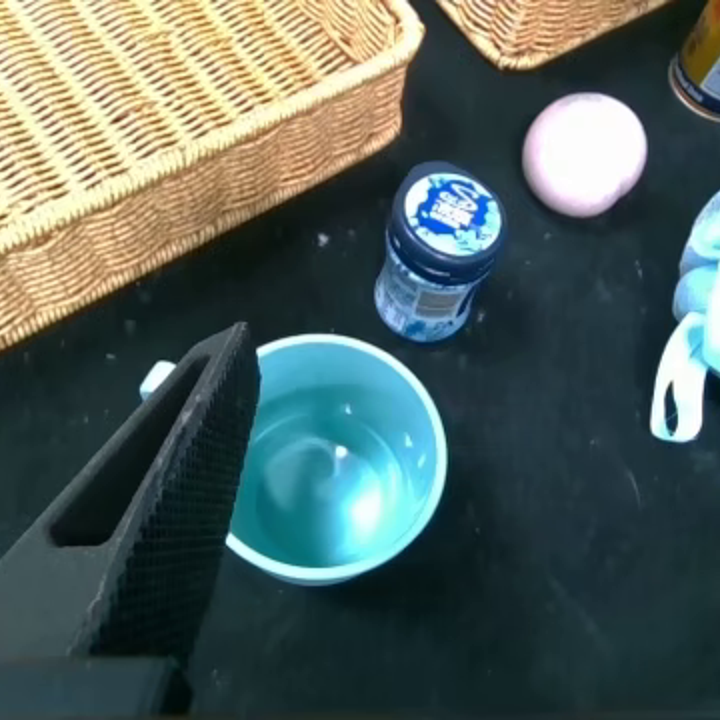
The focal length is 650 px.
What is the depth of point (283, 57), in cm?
37.0
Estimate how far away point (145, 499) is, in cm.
7.7
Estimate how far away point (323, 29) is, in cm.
37.7
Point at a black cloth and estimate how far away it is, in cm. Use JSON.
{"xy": [605, 583], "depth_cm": 29.5}
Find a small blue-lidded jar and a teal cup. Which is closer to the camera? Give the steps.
Small blue-lidded jar: pixel (445, 231), depth ~ 25.9 cm
Teal cup: pixel (347, 449), depth ~ 28.9 cm
Comparison: 25.9 < 28.9
Closer to the camera: small blue-lidded jar
